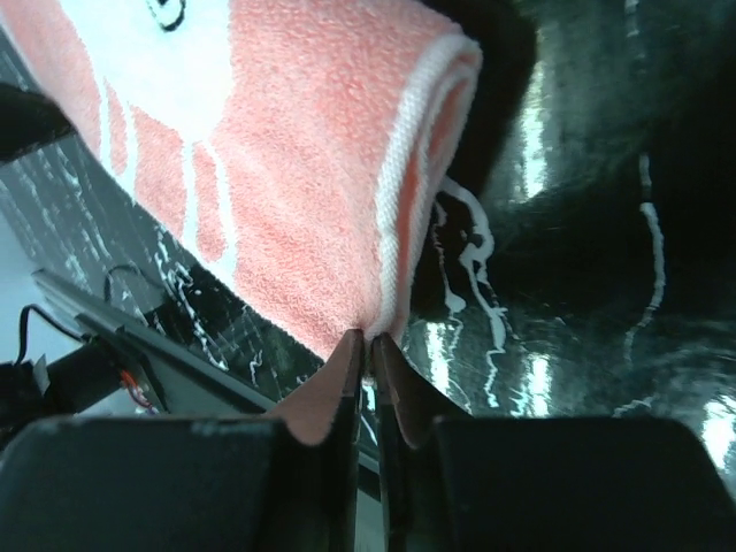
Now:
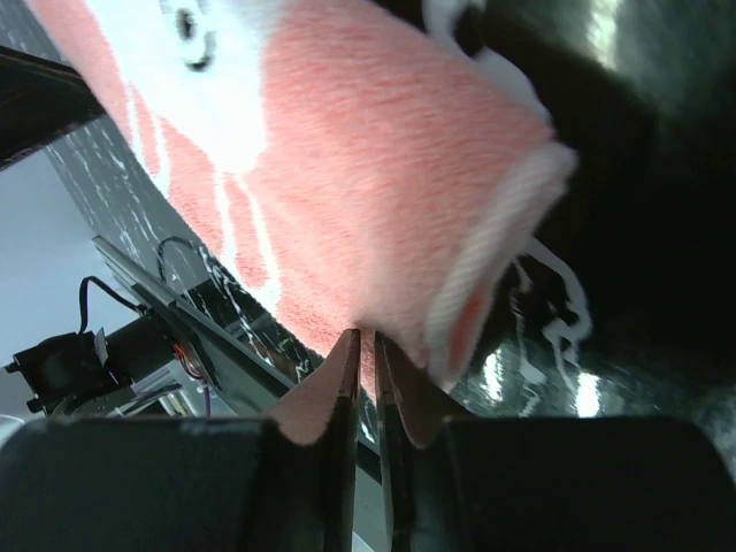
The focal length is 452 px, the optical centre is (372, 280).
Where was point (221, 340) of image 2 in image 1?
[173, 360]
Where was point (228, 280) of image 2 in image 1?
[183, 282]
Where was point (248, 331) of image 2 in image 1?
[202, 336]
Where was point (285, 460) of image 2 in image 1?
on the gripper
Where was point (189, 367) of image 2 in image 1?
[136, 393]
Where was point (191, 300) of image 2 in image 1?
[142, 318]
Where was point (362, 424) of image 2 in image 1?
hidden
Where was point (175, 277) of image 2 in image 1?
[125, 296]
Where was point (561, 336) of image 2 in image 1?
[473, 259]
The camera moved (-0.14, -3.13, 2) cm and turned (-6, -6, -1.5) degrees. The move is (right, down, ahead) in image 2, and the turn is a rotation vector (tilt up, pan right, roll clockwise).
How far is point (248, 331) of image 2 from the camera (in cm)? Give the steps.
In image 1: (202, 336)
Lens distortion: small
Without the rotation = (202, 336) rotated by (6, 6, 1.5) degrees = (254, 284)
Shift in y = 284 - 331 = -47 px
Pixels from centre = 284 - 280 = 4 px
Depth = (focal length · move down - pixels from centre · move ahead) / shift = (452 · (-3.13) - 4 · 2) / (-47) = (-1414.76 - 8) / (-47) = -1422.76 / (-47) = 30.3 cm
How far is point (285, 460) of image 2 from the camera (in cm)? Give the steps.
In image 1: it moves with the camera, so can't triangulate
Estimated depth ≈ 4.4 cm
